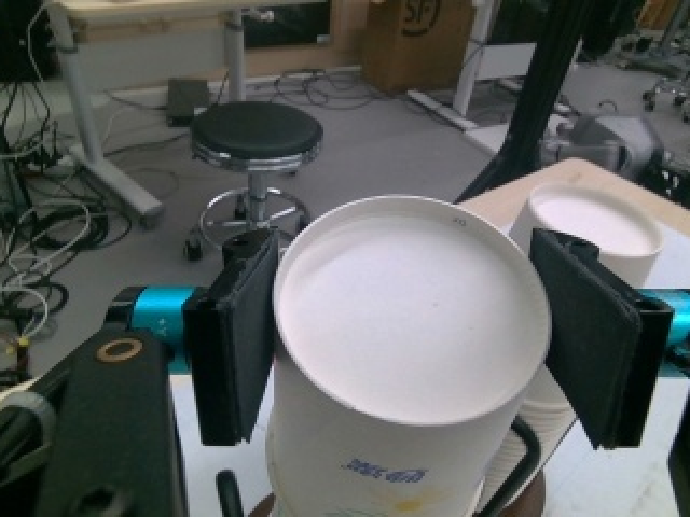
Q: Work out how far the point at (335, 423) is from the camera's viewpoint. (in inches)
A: 2.9 in
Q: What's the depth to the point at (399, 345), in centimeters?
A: 7.8 cm
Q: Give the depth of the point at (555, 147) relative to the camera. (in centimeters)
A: 196.4 cm
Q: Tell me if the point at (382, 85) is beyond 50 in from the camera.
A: Yes
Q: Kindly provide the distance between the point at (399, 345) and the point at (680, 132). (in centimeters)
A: 312.4 cm
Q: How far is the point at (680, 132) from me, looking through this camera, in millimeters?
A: 2497 mm
